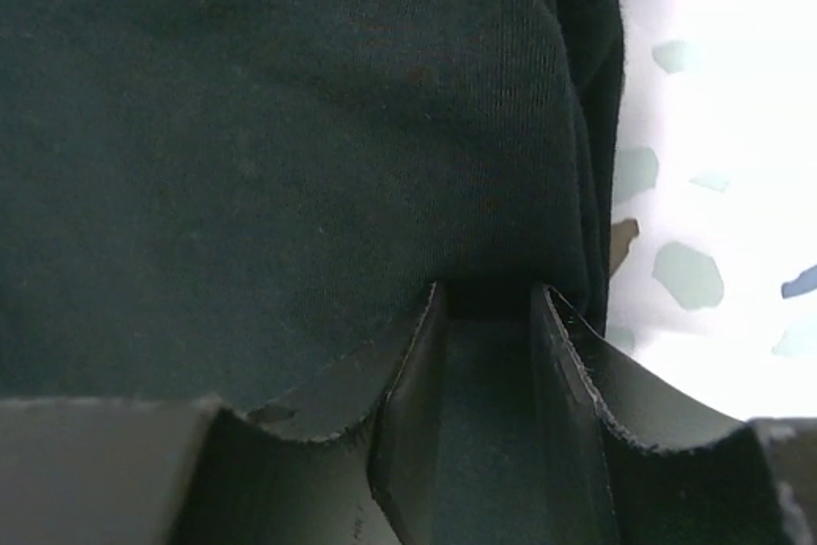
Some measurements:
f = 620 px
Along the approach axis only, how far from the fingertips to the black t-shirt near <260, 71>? ~3.5 centimeters
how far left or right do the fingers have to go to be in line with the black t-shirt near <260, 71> 5.2 centimeters left
